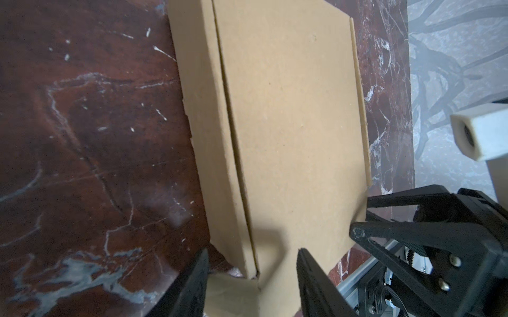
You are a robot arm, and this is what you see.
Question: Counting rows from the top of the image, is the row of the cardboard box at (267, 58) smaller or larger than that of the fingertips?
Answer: smaller

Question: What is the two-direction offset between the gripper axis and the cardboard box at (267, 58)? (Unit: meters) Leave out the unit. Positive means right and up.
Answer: 0.008, 0.089

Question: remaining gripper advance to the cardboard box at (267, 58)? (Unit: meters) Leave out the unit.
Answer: 0.052

